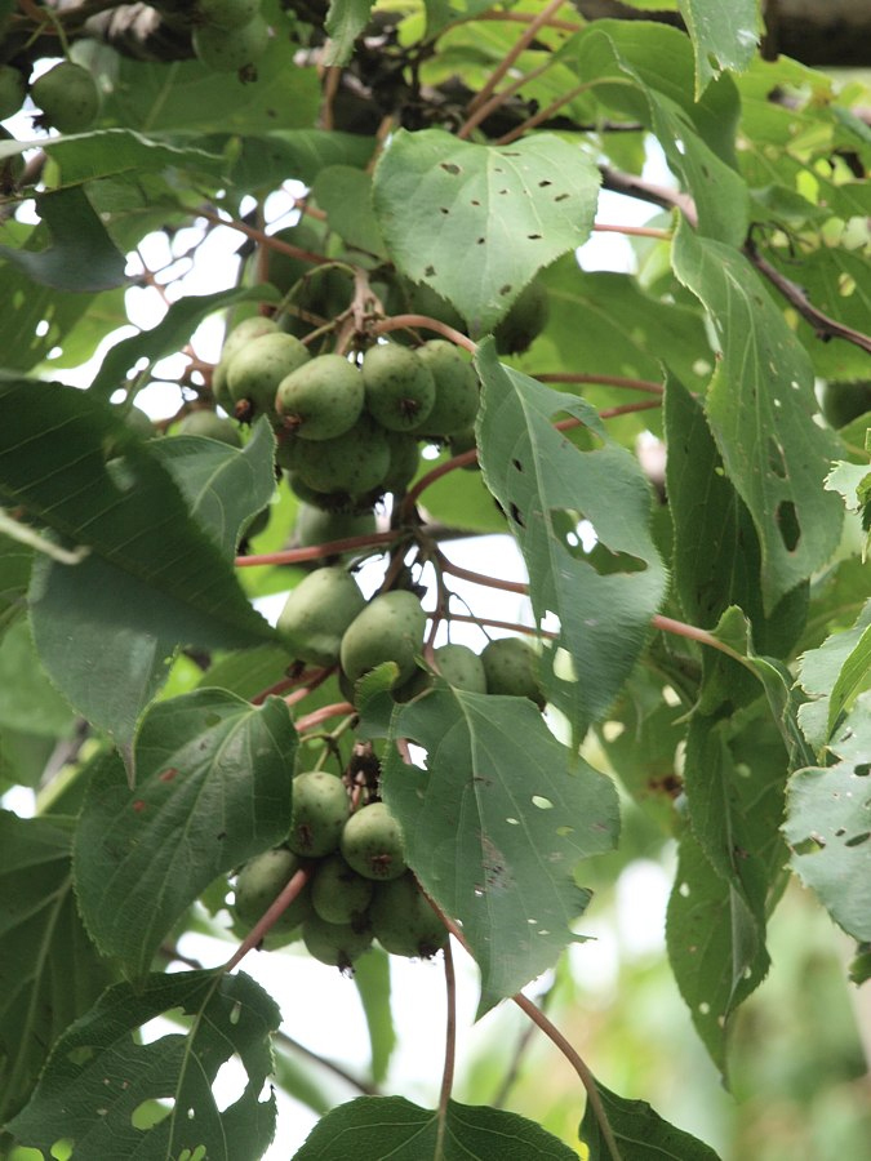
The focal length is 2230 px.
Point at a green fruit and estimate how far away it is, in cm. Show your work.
Position in the image: (267, 890)
Opposite edges: (265, 850), (278, 946)
Span in pixels = √((278 − 265)² + (946 − 850)²) = 97 px
True span ≈ 2.4 cm
Distance = focal length × true span / span in pixels = 2230 × 2.4 / 97 = 55.2 cm
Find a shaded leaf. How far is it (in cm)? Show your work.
Position in the image: (554, 533)
Opposite edges: (489, 345), (613, 698)
Span in pixels = √((613 − 489)² + (698 − 345)²) = 374 px
True span ≈ 8.5 cm
Distance = focal length × true span / span in pixels = 2230 × 8.5 / 374 = 50.7 cm
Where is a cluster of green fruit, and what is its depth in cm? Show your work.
Position in the image: (394, 640)
Opposite edges: (283, 609), (538, 684)
Span in pixels = √((538 − 283)² + (684 − 609)²) = 266 px
True span ≈ 6.7 cm
Distance = focal length × true span / span in pixels = 2230 × 6.7 / 266 = 56.2 cm
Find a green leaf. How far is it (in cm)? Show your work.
Position in the image: (763, 417)
Opposite edges: (716, 243), (805, 575)
Span in pixels = √((805 − 716)² + (575 − 243)²) = 344 px
True span ≈ 8.7 cm
Distance = focal length × true span / span in pixels = 2230 × 8.7 / 344 = 56.4 cm
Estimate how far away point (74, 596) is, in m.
0.45
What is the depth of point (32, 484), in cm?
43.9
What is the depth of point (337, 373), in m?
0.55
